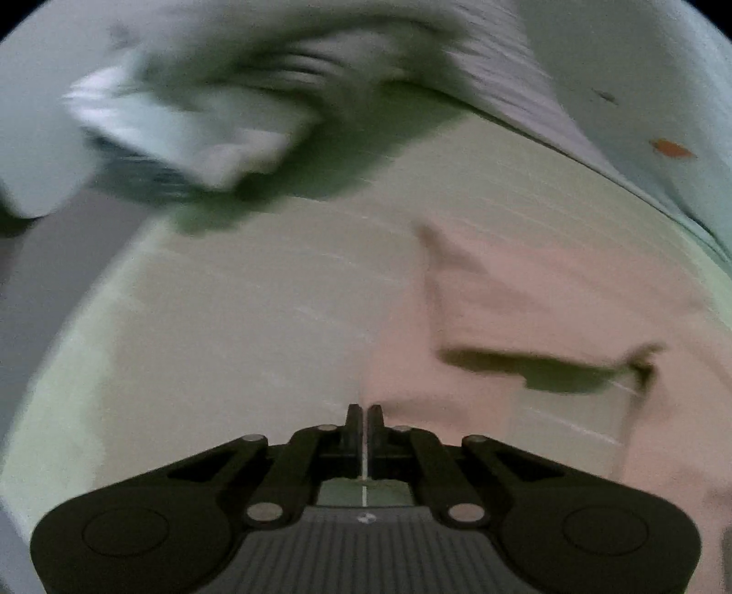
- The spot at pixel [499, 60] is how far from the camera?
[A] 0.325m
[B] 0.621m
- [A] 0.325m
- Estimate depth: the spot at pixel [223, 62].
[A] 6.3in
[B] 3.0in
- [A] 6.3in
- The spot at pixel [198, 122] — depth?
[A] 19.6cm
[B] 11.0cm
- [A] 19.6cm
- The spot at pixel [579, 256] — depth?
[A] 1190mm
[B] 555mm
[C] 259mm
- [C] 259mm
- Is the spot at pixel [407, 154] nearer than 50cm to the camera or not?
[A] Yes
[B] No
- [A] Yes
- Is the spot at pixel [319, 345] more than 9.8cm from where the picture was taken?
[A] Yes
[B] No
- [A] Yes
